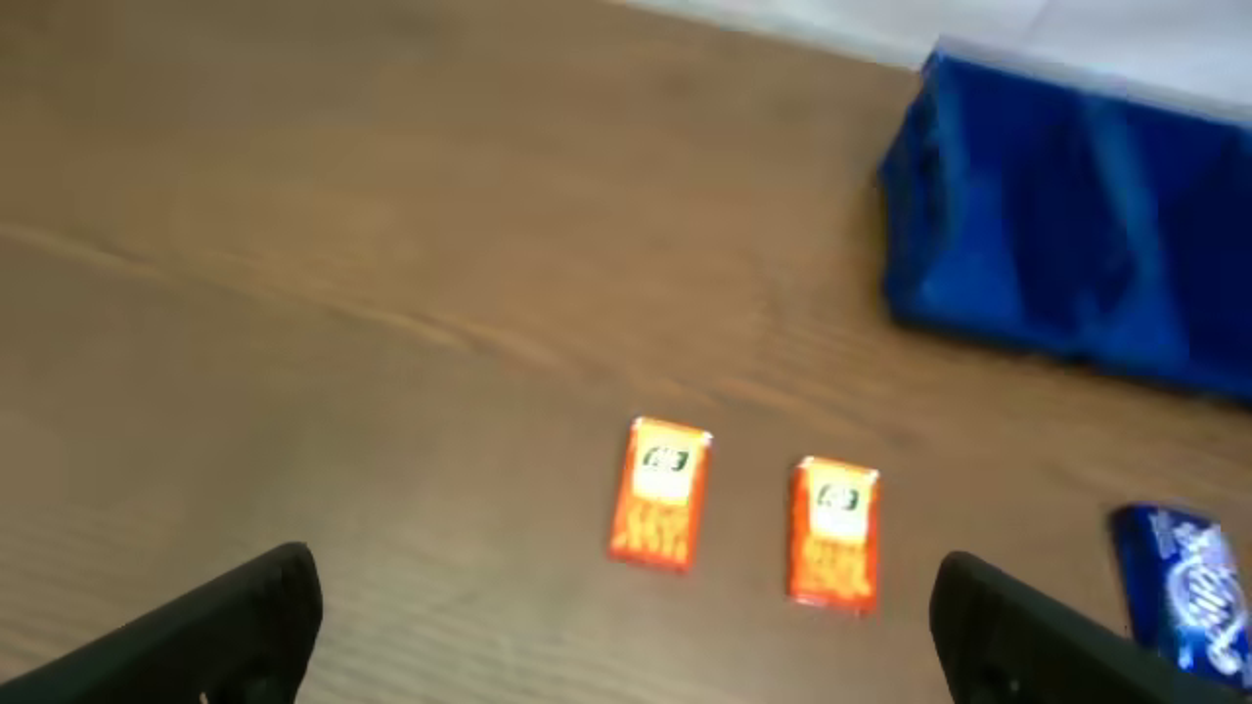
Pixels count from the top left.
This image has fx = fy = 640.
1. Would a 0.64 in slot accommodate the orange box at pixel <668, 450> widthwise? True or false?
False.
